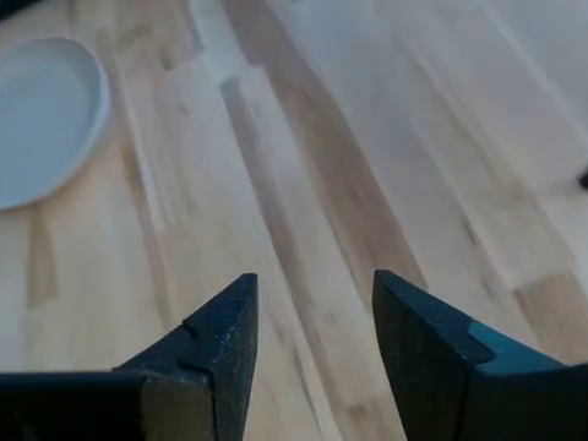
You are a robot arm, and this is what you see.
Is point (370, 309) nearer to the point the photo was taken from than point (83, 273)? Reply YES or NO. YES.
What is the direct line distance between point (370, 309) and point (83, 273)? It's about 232 millimetres.
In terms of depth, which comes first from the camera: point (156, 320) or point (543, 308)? Pretty sure it's point (543, 308).
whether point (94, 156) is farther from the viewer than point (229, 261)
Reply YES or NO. YES.
